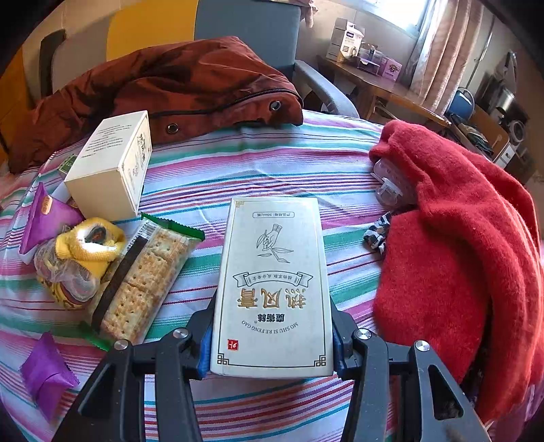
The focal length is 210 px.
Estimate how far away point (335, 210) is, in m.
0.19
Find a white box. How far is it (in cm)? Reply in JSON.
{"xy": [272, 324], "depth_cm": 8.1}
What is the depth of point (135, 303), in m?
0.11
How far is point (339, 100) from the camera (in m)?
0.39
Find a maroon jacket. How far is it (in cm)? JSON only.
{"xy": [197, 88], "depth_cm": 20.3}
